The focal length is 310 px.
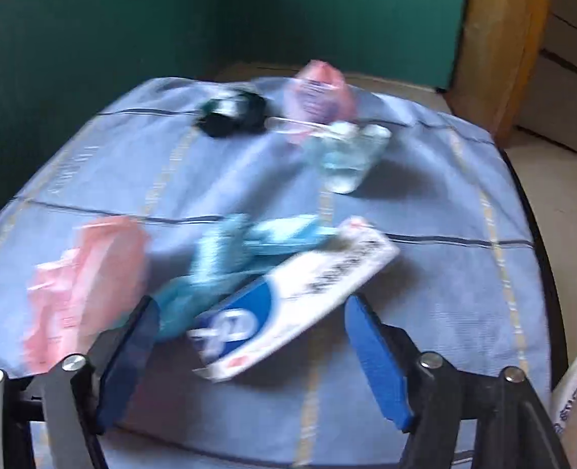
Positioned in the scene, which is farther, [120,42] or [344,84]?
[120,42]

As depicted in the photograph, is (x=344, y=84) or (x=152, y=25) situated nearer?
(x=344, y=84)

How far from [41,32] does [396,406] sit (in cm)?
87.6

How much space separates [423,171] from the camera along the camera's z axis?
0.933 ft

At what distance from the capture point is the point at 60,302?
0.471 feet

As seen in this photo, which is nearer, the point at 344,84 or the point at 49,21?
the point at 344,84

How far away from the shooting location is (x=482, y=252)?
0.225 metres

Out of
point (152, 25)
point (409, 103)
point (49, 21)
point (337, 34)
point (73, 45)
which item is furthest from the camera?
point (337, 34)

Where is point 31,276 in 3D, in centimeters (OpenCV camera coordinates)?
(-21.5, 3.9, 19.7)

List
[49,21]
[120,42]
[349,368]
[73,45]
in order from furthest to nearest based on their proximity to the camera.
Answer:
[120,42] > [73,45] > [49,21] > [349,368]

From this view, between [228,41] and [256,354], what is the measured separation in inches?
68.82

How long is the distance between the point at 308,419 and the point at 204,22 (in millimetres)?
1574

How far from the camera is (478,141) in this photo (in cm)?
32.5

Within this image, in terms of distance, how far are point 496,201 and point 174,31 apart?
4.138 ft

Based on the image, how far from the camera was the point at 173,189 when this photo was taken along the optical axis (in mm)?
266

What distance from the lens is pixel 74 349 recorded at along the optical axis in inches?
5.07

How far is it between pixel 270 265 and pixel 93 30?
34.99 inches

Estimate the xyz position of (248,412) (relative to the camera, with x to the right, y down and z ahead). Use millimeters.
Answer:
(-20, 99, 153)

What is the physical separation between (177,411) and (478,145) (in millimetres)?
399

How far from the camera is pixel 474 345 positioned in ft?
0.579

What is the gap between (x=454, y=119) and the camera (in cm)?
36.0

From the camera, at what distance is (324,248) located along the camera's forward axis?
0.637 feet

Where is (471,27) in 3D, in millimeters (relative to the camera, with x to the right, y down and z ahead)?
(916, -957, 1063)
